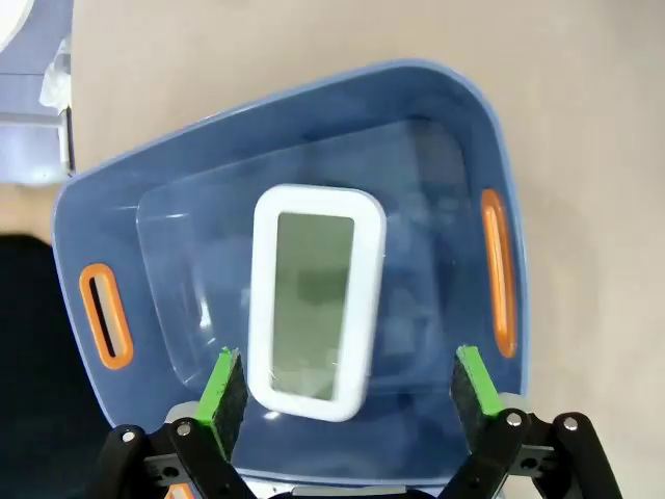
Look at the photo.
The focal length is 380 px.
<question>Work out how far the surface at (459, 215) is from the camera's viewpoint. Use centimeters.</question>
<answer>22.5</answer>
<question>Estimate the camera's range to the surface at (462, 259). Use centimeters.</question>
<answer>22.9</answer>
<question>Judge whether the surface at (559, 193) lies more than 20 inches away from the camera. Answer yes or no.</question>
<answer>No</answer>
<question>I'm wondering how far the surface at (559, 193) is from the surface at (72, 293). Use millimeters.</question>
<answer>340</answer>
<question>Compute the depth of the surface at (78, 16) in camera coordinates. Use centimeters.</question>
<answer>28.9</answer>
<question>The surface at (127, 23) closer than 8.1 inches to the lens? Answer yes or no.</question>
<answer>No</answer>
